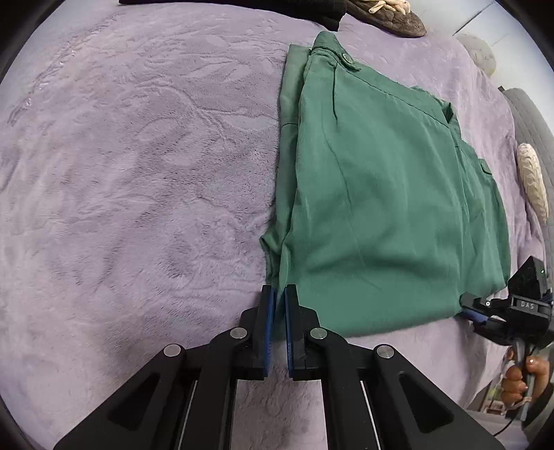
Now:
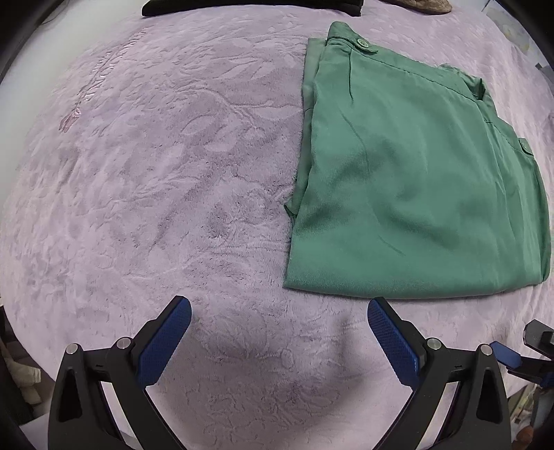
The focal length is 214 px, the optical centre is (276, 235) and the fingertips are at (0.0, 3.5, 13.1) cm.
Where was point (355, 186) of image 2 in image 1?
[338, 218]
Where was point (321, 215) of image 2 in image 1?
[306, 255]
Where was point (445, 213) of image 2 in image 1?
[421, 244]
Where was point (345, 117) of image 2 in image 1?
[329, 141]
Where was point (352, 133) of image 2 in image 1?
[335, 158]
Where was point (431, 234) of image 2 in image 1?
[411, 268]
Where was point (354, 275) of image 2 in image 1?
[341, 319]
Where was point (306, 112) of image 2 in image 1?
[284, 127]
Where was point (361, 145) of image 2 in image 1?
[344, 172]
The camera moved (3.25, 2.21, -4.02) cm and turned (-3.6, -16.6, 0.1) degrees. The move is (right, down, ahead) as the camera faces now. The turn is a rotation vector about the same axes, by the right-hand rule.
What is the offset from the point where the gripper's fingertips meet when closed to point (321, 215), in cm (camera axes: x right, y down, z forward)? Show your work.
Match in image 1: (306, 255)
Lens distortion: small
Corrected for the turn = (306, 255) rotated by (3.6, 16.6, -0.1) degrees = (374, 242)
Shift in x = 374 - 321 = 53 px
Pixels from centre = 374 - 276 = 98 px
Depth = (focal length * move right - pixels from centre * move ahead) / shift = (214 * 3.25 - 98 * (-4.02)) / 53 = (695.5 - (-393.96)) / 53 = 1089.46 / 53 = 20.6 cm
Right of the camera = (x - centre x) * depth / focal length = (321 - 276) * 20.6 / 214 = 4.3 cm
Down from the camera = (y - centre y) * depth / focal length = (215 - 235) * 20.6 / 214 = -1.9 cm
Offset = (right, down, depth) - fingertips = (4.3, -1.9, 20.6) - (0.0, 3.5, 13.1) = (4.3, -5.4, 7.5) cm
Would closing now pinch that exact spot? no
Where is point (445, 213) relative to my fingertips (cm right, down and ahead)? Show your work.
Match in image 1: (421, 244)
Lens distortion: too large to triangulate
Depth by eye: about 21.1 cm
Right of the camera: about 21.6 cm
Down from the camera: about -2.8 cm
Offset = (right, down, depth) - fingertips = (21.6, -2.8, 21.1) - (0.0, 3.5, 13.1) = (21.6, -6.3, 8.0) cm
Would closing now pinch that exact spot? no
